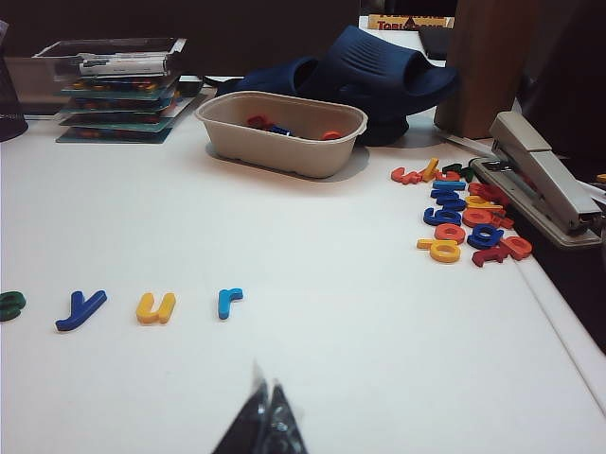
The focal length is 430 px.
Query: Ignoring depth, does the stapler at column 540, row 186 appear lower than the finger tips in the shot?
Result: No.
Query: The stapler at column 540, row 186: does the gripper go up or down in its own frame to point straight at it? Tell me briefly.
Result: Shift down.
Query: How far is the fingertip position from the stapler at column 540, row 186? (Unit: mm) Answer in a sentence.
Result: The gap from the gripper tips to the stapler at column 540, row 186 is around 363 mm.
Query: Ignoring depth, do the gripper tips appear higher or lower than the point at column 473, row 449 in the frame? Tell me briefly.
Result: The gripper tips are higher in the frame.
